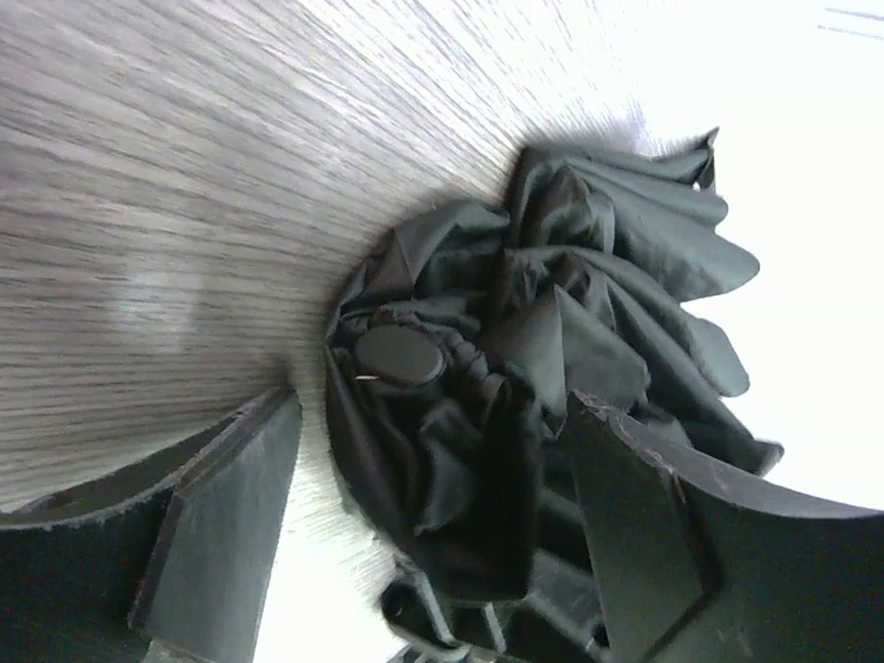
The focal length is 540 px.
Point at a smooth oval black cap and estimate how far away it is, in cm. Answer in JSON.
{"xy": [394, 352], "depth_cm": 13.2}
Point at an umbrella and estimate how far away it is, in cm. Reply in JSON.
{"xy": [484, 311], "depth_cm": 16.9}
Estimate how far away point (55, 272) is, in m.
0.088
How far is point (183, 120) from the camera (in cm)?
9.3
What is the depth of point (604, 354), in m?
0.166
